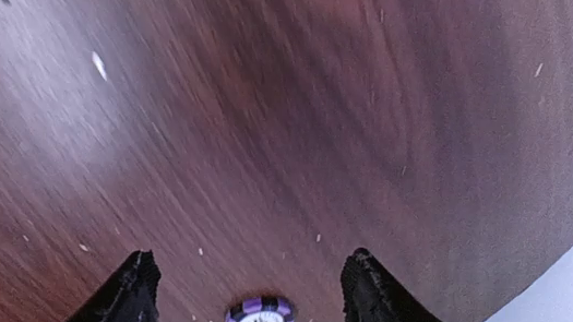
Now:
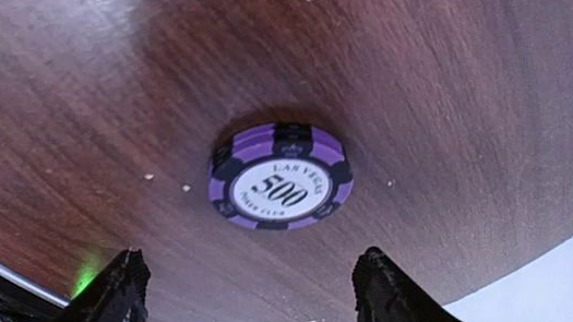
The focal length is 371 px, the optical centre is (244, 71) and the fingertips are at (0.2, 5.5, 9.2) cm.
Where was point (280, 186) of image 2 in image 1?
out of view
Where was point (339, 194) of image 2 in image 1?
out of view
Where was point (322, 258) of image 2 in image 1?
out of view
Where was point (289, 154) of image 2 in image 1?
[267, 309]
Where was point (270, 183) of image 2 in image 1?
out of view
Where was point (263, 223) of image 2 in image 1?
out of view
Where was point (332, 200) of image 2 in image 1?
out of view
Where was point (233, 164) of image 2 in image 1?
[241, 314]
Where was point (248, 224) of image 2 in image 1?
out of view
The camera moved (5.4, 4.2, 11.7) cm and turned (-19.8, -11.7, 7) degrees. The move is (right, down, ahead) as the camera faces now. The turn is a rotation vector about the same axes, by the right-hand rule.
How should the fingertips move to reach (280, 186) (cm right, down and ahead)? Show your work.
Match in image 1: out of view, so can't triangulate
Depth ~ 9.6 cm
Right of the camera = (x - centre x) * depth / focal length = (280 - 244) * 9.6 / 371 = 0.9 cm
Down from the camera = (y - centre y) * depth / focal length = (186 - 71) * 9.6 / 371 = 3.0 cm
Offset = (right, down, depth) - fingertips = (0.9, 3.0, 9.6) - (0.2, 5.5, 9.2) = (0.7, -2.5, 0.4) cm
Between the fingers? no
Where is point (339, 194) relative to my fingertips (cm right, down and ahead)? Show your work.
Match in image 1: out of view, so can't triangulate
Depth ~ 9.9 cm
Right of the camera ~ 2.7 cm
Down from the camera ~ 3.5 cm
Offset = (right, down, depth) - fingertips = (2.7, 3.5, 9.9) - (0.2, 5.5, 9.2) = (2.5, -2.0, 0.7) cm
Between the fingers? maybe
